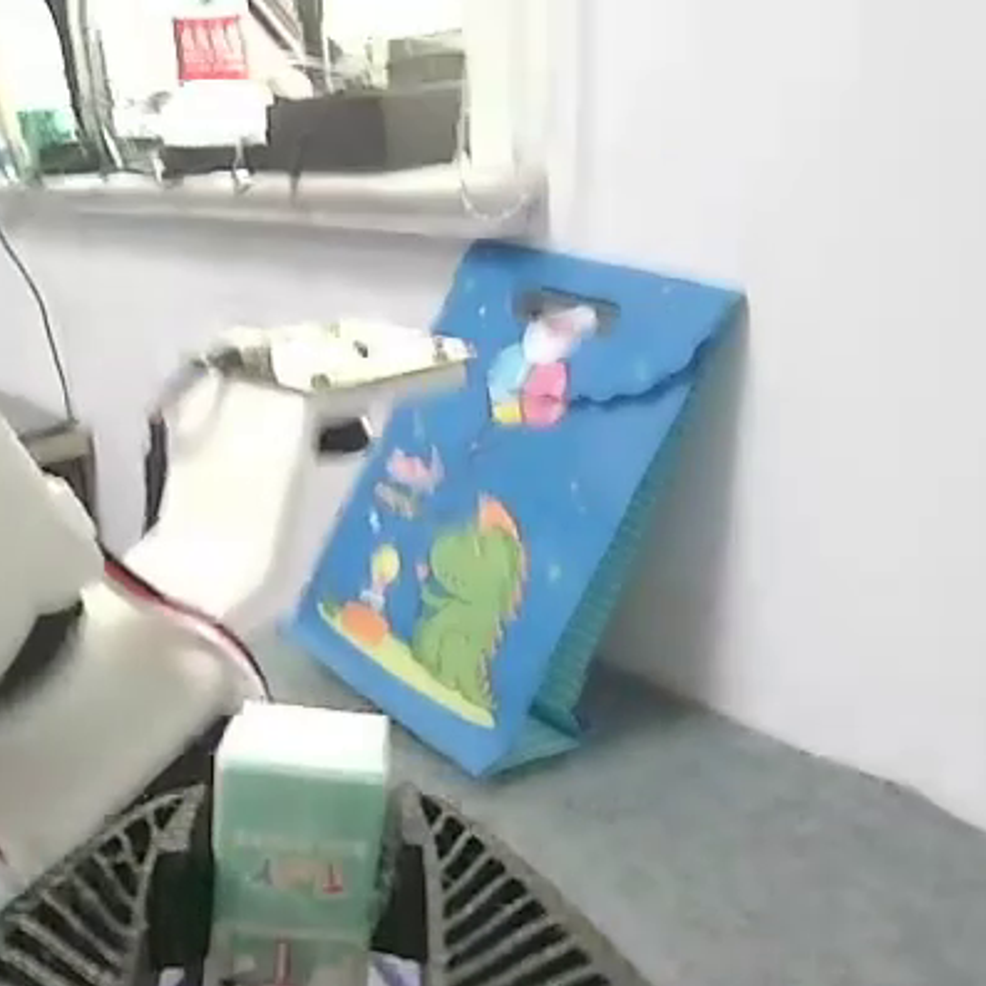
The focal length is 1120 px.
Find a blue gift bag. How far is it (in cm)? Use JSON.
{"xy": [460, 594], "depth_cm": 60.6}
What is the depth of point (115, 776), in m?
0.171
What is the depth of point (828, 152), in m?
0.490
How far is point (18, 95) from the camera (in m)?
1.284
